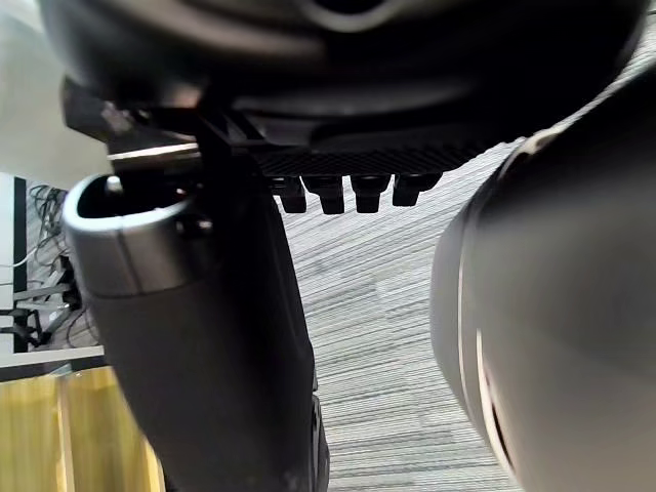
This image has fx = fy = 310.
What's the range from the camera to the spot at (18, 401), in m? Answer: About 0.549 m
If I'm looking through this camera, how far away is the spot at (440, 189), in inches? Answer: About 23.4 in
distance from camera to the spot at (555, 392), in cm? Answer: About 7.2 cm
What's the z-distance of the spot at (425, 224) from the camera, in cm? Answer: About 59.8 cm
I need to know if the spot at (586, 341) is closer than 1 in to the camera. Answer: No
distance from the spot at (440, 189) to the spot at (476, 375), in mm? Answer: About 540 mm
